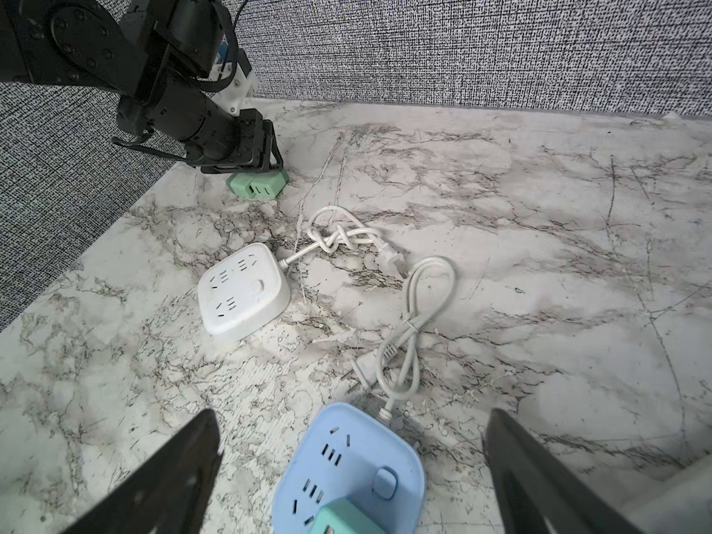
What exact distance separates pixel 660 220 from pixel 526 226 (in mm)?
123

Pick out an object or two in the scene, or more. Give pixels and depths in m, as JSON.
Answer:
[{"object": "blue power strip", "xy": [357, 461], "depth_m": 0.229}]

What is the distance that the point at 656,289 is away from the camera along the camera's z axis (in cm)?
27.1

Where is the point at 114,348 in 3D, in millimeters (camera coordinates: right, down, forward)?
(-321, 101, 398)

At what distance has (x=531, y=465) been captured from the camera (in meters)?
0.07

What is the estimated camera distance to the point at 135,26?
247 millimetres

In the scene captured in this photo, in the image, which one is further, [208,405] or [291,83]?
[291,83]

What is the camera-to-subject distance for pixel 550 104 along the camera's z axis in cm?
44.5

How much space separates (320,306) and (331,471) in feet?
0.53

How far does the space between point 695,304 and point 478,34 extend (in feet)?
1.30

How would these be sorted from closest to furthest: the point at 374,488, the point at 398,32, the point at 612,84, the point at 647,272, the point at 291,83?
1. the point at 374,488
2. the point at 647,272
3. the point at 612,84
4. the point at 398,32
5. the point at 291,83

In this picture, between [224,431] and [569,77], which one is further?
[569,77]

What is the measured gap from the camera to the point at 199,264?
449mm

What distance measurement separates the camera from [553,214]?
340 millimetres

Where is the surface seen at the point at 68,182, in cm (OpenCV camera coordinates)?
(-50.4, -13.9, 51.9)

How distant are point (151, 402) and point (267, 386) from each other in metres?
0.14

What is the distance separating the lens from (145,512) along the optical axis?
6.5cm

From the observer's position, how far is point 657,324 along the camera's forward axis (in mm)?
256
